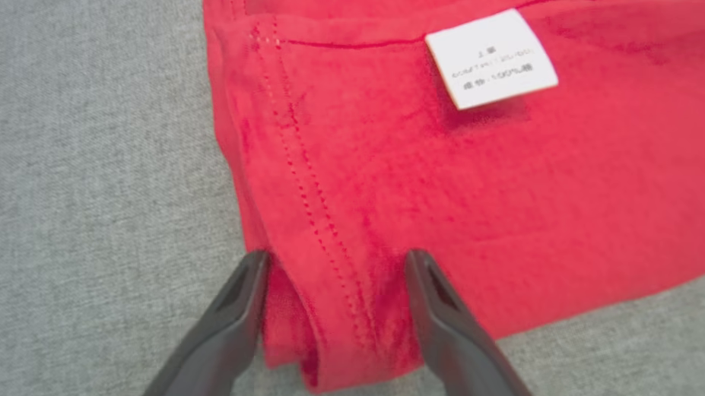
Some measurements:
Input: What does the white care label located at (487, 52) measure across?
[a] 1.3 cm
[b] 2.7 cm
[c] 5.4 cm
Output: b
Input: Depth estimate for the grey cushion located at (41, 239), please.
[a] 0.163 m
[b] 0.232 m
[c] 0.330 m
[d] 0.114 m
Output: d
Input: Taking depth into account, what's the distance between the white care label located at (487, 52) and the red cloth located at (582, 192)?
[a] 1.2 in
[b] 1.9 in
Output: b
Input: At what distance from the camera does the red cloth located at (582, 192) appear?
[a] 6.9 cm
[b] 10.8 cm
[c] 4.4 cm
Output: b
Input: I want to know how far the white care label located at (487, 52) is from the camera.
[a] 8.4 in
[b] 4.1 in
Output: b
